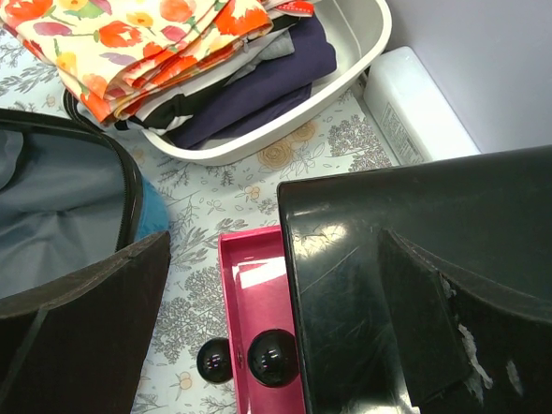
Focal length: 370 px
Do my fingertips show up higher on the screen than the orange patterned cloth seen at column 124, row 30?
No

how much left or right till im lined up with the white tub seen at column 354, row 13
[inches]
Right 3.4 inches

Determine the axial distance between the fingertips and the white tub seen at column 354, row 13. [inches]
13.1 inches

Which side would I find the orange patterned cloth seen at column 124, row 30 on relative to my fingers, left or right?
Left

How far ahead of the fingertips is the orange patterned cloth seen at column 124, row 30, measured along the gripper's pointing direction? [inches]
8.3 inches

